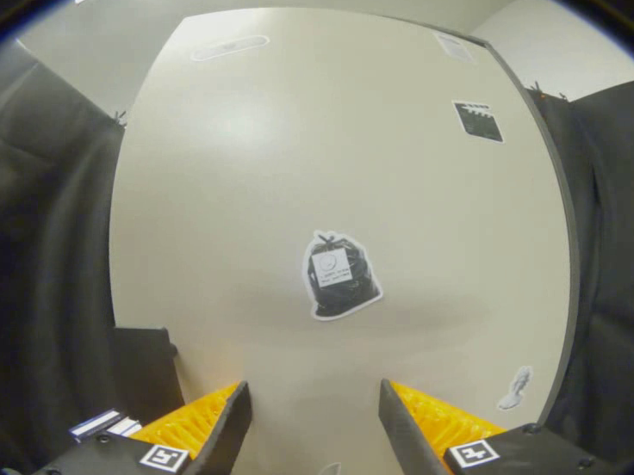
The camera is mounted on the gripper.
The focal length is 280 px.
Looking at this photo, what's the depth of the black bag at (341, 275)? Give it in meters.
0.156m.
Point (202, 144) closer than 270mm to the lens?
Yes.
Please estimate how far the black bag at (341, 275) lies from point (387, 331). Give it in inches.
1.8in.
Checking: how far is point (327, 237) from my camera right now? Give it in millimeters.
161mm.
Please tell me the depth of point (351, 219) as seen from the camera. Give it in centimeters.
16.3cm.
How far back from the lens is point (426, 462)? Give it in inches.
2.4in.
